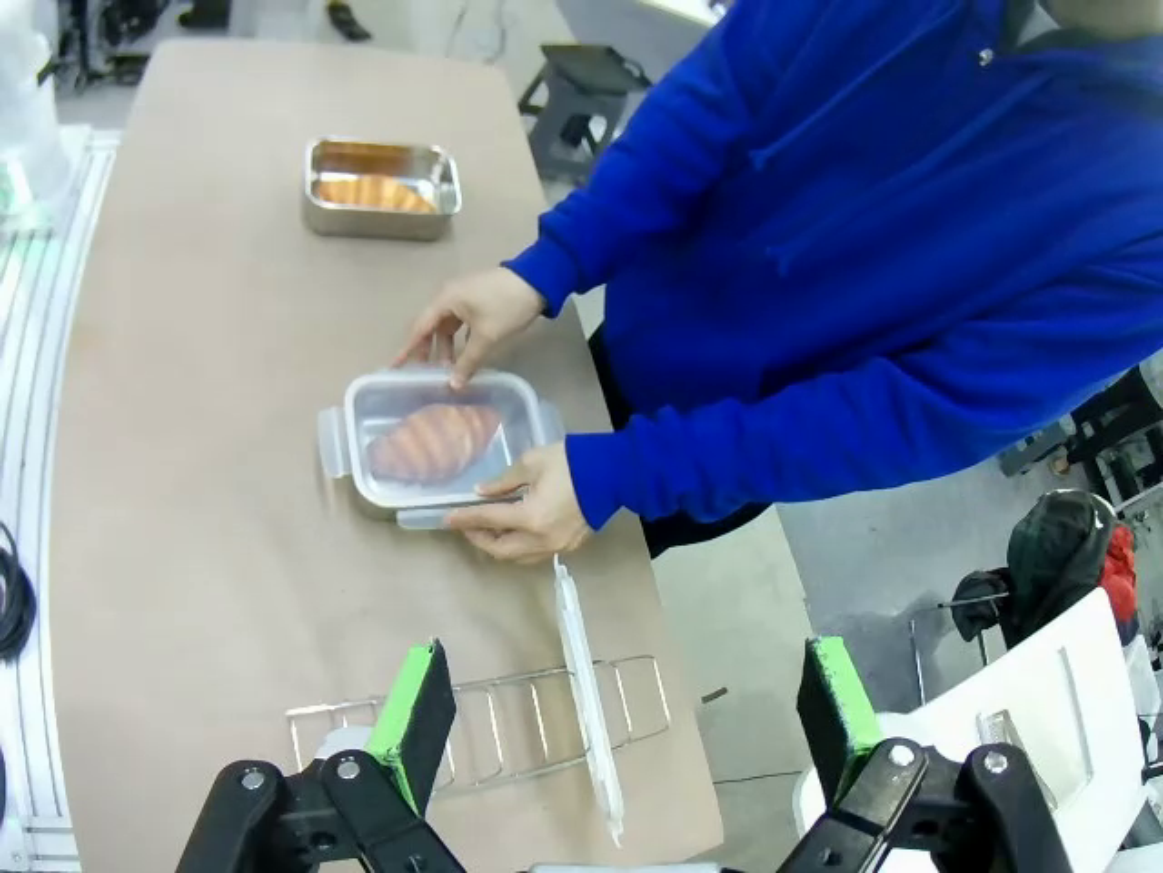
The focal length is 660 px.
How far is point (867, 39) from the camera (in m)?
0.409
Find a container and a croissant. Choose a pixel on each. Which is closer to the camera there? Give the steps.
Container: at (366, 190), depth ≈ 71.8 cm
Croissant: at (442, 437), depth ≈ 61.4 cm
Compare the depths: 61.4 < 71.8
Answer: croissant
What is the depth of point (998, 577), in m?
1.792
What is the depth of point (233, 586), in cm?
50.7
